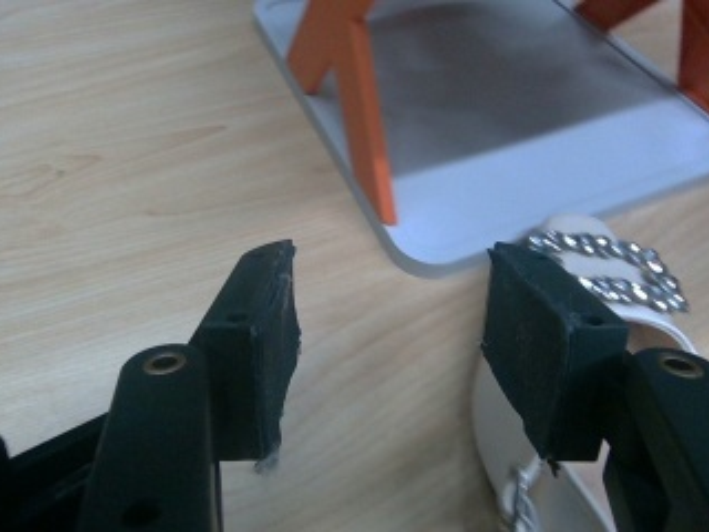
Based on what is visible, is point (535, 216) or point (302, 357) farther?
point (535, 216)

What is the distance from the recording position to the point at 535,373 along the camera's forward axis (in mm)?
82

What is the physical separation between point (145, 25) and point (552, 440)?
0.378 metres

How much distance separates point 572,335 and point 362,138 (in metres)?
0.172

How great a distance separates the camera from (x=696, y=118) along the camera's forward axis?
306mm

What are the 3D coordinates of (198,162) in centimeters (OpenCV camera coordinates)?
(-8.7, -5.7, 26.6)

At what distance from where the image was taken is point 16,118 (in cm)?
27.7

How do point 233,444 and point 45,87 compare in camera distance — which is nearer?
point 233,444

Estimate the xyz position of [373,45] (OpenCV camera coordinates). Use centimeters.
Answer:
(1.3, -15.2, 33.1)

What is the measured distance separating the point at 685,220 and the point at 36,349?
33.0 cm

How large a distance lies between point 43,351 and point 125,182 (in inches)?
3.85

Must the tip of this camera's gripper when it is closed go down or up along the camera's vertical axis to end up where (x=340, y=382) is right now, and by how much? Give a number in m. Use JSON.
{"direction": "down", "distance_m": 0.041}

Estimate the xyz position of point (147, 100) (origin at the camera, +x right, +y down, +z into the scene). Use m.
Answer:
(-0.128, -0.102, 0.293)

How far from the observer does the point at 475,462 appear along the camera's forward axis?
0.614ft

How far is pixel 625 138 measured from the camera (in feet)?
0.952

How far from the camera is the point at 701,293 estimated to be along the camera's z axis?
9.46 inches

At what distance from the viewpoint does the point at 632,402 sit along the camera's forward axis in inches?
2.68

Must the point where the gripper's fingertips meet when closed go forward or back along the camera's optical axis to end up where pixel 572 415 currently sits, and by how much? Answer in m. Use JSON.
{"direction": "back", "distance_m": 0.037}

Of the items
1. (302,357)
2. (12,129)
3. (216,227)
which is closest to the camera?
(302,357)

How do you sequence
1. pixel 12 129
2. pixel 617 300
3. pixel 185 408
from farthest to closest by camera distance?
pixel 12 129, pixel 617 300, pixel 185 408

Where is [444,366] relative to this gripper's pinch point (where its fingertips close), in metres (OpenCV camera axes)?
(0.031, 0.036, 0.095)

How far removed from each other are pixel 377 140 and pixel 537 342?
15.6 centimetres

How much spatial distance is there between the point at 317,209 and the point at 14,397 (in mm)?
156

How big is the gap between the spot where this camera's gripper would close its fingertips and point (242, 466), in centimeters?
10.8

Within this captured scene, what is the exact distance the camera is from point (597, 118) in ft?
0.981

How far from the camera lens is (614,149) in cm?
28.4

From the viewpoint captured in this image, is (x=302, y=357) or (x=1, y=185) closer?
(x=302, y=357)
